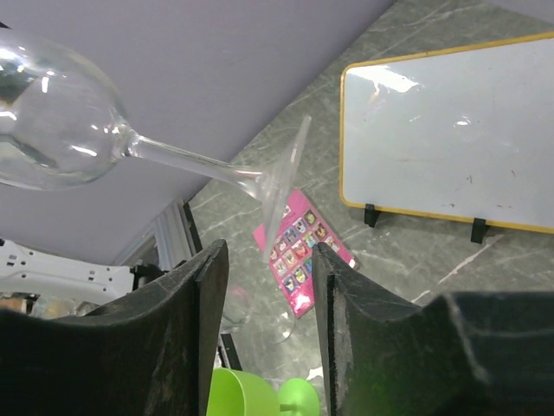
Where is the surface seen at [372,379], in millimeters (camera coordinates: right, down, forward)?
(16, 32, 62)

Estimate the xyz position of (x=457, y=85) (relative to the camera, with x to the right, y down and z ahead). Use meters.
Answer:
(0.211, -0.146, 0.410)

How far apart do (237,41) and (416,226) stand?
0.492 metres

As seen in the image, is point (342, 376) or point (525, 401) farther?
point (342, 376)

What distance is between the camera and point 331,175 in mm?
616

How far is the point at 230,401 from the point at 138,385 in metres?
0.410

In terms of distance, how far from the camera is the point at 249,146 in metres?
0.790

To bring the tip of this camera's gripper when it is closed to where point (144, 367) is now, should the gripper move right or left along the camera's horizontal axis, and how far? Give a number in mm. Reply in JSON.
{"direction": "left", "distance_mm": 24}

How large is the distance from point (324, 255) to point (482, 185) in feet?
1.207

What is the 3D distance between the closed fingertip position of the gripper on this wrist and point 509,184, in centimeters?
36.3

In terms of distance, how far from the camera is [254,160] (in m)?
0.758

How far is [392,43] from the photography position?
0.663 m

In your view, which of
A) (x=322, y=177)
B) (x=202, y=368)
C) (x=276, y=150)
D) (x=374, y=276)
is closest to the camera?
(x=202, y=368)

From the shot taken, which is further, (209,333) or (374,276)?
(374,276)

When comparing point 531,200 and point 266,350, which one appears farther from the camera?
point 266,350

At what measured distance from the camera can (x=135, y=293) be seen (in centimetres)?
8.9

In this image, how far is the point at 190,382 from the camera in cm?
9.8

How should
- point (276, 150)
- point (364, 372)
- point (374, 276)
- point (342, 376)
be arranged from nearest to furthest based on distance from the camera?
point (364, 372) < point (342, 376) < point (374, 276) < point (276, 150)

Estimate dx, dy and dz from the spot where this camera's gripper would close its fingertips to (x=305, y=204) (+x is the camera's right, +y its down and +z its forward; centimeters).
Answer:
(4.2, -1.8, 46.6)

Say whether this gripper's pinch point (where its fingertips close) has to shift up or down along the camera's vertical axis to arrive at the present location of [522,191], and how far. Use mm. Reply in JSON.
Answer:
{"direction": "up", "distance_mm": 33}

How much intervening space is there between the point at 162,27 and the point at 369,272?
1.819 feet

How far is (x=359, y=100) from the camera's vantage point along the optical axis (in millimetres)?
495

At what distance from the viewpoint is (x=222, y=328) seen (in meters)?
0.617

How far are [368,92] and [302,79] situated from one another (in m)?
0.337

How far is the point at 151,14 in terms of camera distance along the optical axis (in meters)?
0.590

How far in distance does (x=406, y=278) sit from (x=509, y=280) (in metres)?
0.121

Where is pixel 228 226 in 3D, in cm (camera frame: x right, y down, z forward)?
(-11.7, 4.5, 72.2)
